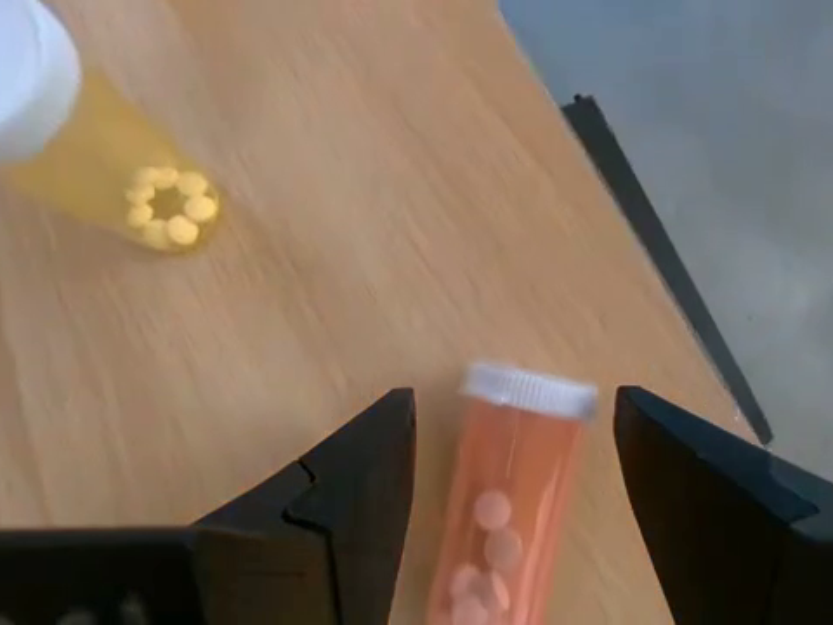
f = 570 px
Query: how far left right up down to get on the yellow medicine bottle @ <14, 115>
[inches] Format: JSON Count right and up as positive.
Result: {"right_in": -2.7, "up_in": 2.1}
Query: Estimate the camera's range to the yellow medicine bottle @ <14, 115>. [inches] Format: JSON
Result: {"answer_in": 2.8}
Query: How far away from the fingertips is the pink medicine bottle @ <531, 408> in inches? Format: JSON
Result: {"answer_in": 0.2}
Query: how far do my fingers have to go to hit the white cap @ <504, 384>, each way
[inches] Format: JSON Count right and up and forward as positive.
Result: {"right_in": -0.1, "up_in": 0.0, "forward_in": 0.3}
